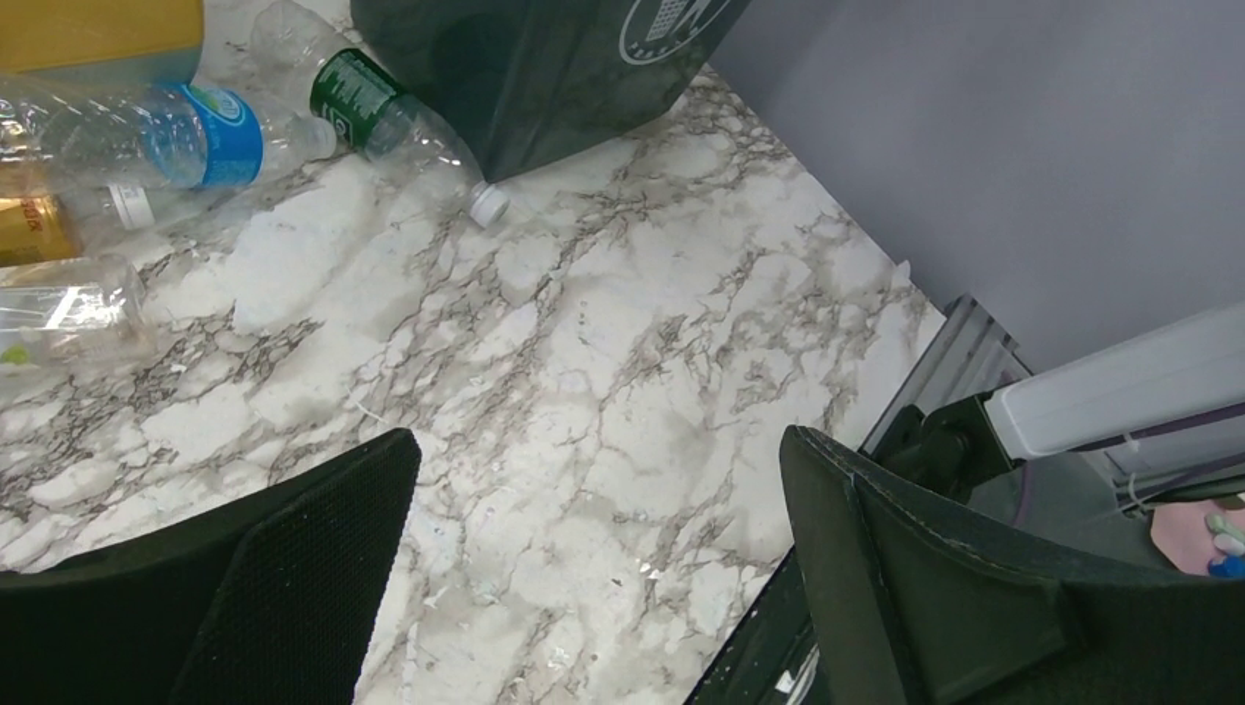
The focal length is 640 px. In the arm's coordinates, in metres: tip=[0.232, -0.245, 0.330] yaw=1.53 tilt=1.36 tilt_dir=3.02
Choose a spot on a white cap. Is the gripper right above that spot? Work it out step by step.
White cap: pixel (491, 204)
Where the gripper would land: (424, 593)
Gap right in the picture ≈ 0.007 m
Gap up in the picture ≈ 0.290 m
Picture right, in the arm's axes = (cos(yaw), sin(yaw)) = (cos(1.53), sin(1.53)) = (0.041, 0.999)
Picture up, in the arm's axes = (-sin(yaw), cos(yaw)) = (-0.999, 0.041)
Move = gap right × picture right + gap up × picture up = 0.007 × (0.041, 0.999) + 0.290 × (-0.999, 0.041) = (-0.289, 0.019) m
Goal = tip + move = (0.232, -0.245) + (-0.289, 0.019) = (-0.057, -0.226) m
Length of the move = √((-0.289)² + 0.019²) = 0.290 m
Lined up (within 0.02 m)? 0.290 ≥ 0.02, so no
